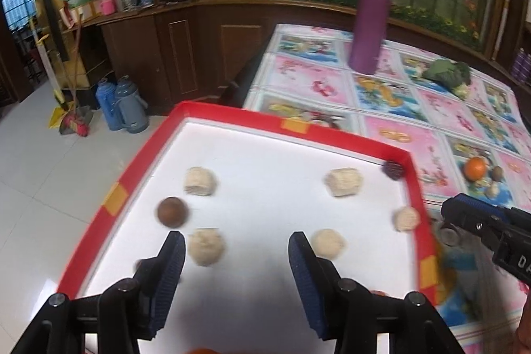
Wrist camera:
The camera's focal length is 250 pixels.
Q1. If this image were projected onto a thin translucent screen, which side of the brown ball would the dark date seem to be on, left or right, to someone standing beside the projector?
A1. right

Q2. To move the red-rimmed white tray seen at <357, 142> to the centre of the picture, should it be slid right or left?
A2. left

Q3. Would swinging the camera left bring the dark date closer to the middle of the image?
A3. no

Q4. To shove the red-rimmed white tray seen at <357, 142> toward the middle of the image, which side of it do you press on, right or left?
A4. right

